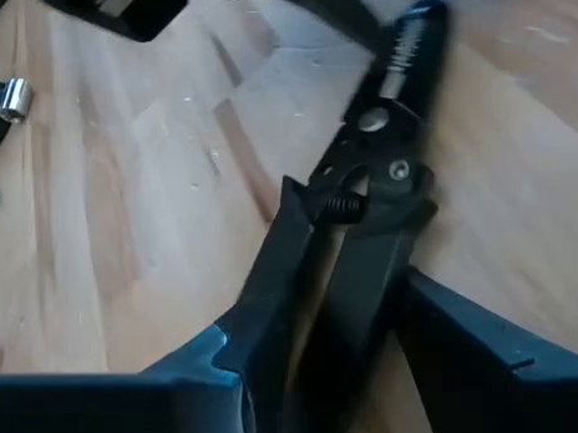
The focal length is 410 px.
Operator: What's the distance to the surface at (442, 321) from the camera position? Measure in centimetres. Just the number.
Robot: 7.7
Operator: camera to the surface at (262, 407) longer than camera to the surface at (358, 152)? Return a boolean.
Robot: false
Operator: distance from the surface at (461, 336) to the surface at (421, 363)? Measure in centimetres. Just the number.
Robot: 2.1
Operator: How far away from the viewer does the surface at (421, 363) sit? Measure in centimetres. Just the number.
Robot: 8.7
